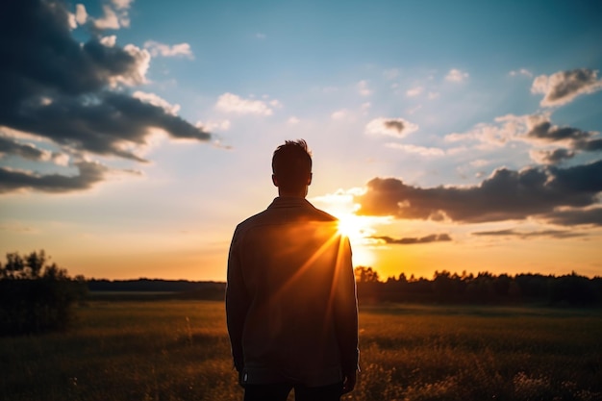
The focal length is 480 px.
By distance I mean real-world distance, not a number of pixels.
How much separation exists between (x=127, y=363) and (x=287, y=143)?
488 inches

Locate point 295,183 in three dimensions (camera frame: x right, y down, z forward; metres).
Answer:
(-0.04, -0.11, 3.19)

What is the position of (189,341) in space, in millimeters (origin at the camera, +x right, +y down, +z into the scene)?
(-4626, 5887, 20016)

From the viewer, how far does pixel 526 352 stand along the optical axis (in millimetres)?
16312

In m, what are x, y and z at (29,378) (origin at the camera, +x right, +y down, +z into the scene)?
(-6.48, 4.25, 11.47)

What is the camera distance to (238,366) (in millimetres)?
3334

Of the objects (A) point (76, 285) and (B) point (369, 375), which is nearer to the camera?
(B) point (369, 375)

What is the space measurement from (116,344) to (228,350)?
17.3 feet

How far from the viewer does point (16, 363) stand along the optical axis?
1448 cm

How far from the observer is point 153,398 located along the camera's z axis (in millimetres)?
8805

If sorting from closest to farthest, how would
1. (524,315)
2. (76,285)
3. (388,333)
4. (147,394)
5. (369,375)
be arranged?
1. (147,394)
2. (369,375)
3. (388,333)
4. (76,285)
5. (524,315)

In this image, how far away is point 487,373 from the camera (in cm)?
1159

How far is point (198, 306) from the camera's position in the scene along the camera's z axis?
58.3 m

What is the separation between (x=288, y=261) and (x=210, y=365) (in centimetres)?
1051

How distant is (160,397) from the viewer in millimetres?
9016

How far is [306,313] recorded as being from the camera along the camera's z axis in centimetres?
297

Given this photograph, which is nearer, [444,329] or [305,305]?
[305,305]

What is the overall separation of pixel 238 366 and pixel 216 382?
23.2ft

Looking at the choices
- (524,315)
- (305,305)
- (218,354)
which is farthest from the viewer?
(524,315)

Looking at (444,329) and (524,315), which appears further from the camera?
(524,315)

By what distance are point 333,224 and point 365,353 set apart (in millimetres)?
13408

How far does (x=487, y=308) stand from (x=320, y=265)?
66.4 meters

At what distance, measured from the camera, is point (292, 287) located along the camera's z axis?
297 cm
